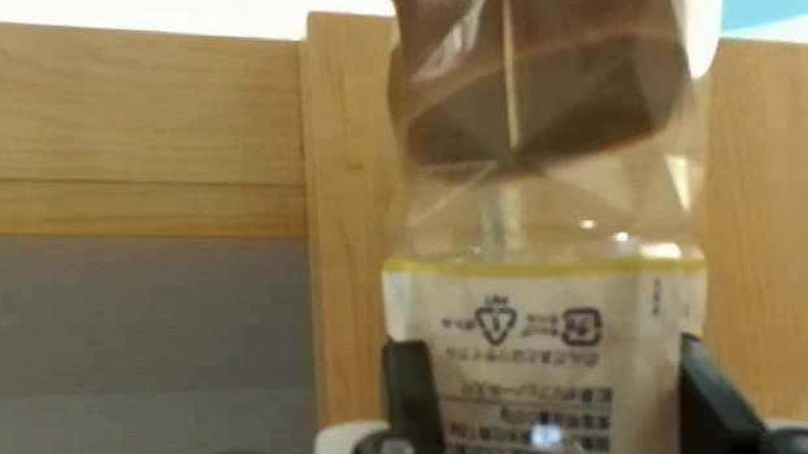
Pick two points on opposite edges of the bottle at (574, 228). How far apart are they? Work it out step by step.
Actual size ≈ 5.3 cm
Endpoints: (396, 228), (697, 228)
Size in the image = 697 - 396 = 301 px
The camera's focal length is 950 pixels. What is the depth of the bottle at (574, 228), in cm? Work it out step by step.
Depth = focal length * actual size / size in the image = 950 * 5.3 / 301 = 16.7 cm
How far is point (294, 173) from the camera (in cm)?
29.9
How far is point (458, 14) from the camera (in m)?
0.168
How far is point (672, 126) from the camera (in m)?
0.162
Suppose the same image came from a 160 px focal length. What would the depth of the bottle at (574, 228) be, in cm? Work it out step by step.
Depth = focal length * actual size / size in the image = 160 * 5.3 / 301 = 2.8 cm
